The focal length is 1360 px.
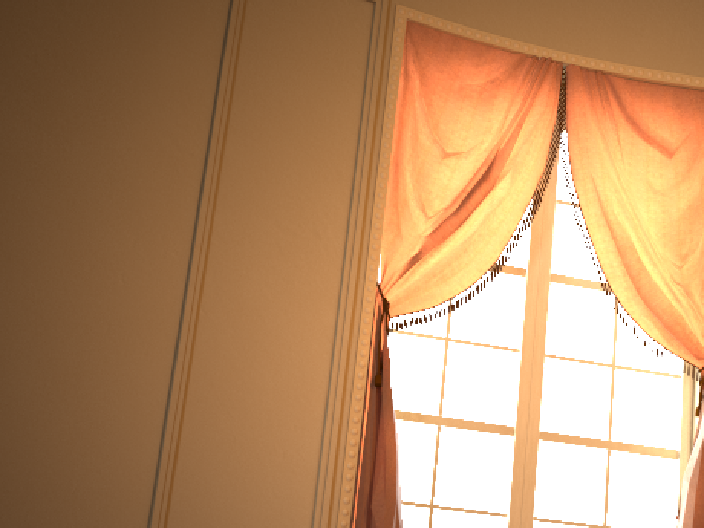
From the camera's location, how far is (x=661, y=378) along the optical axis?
5.08m

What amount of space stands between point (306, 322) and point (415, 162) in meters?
0.75

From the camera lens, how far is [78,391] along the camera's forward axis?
4.14 m

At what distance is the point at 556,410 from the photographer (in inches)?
195

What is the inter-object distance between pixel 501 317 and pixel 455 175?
56 cm

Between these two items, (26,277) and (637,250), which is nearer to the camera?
(26,277)

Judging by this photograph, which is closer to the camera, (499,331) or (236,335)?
(236,335)

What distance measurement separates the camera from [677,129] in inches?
205

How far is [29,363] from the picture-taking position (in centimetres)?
407

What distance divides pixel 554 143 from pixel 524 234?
367 mm

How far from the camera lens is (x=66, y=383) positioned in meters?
4.12

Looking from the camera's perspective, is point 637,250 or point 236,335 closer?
point 236,335

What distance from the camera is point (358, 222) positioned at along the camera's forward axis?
4.75 metres

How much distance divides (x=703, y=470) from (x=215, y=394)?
5.59 feet

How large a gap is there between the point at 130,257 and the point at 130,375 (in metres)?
0.37

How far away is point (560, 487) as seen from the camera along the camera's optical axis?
16.0 feet

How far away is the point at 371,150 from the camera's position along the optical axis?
16.0 ft

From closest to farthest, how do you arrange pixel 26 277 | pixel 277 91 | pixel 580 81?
pixel 26 277 → pixel 277 91 → pixel 580 81

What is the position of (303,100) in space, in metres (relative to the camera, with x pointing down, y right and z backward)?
(-0.56, -0.16, -4.82)

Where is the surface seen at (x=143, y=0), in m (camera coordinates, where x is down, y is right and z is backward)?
(-0.84, -0.66, -4.58)

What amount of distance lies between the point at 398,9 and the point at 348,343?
1.31 m

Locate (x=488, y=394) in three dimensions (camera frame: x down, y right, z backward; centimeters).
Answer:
(47, 50, -494)

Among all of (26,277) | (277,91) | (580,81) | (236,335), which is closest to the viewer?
(26,277)
